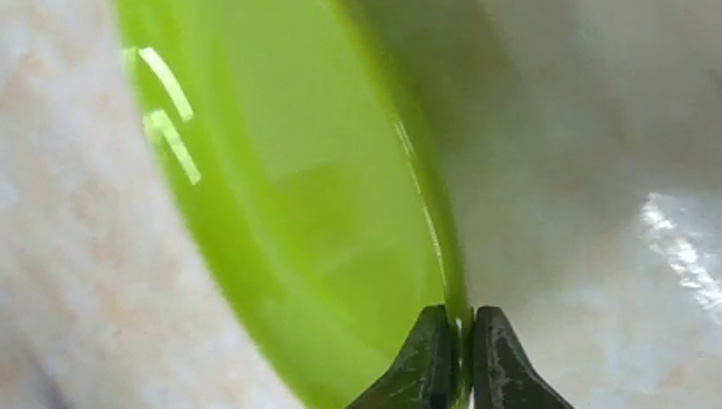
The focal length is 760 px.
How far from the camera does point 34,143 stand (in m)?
0.320

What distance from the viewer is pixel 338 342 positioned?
8.84 inches

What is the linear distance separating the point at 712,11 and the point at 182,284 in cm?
22.1

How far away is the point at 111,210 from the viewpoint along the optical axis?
0.306 m

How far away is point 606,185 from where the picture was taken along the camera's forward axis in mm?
159

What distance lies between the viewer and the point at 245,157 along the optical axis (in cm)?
22.8

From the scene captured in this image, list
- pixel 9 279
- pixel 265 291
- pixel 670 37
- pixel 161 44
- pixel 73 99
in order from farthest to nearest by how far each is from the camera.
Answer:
pixel 9 279 > pixel 73 99 > pixel 265 291 > pixel 161 44 > pixel 670 37

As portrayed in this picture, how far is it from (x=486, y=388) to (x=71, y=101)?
22.9 cm

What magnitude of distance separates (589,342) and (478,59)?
7.4 cm

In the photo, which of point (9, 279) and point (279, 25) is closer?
point (279, 25)

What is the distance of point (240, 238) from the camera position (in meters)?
0.242

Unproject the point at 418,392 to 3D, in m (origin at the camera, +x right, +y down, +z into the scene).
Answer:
(0.008, 0.024, 0.097)

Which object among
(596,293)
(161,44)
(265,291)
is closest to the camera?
(596,293)

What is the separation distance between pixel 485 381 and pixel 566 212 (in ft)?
0.251

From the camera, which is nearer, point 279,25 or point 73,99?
point 279,25

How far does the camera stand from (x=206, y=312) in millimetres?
296

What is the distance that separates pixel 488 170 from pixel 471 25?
1.35 inches

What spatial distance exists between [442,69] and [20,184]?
23.5cm

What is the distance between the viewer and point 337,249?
0.214 m

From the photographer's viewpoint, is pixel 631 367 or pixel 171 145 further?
pixel 171 145

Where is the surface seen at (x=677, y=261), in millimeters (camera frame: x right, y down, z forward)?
(68, 12, 155)

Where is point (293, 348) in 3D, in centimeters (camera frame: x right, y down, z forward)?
(-1.9, 4.3, 23.6)

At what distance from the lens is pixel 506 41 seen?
6.27 inches
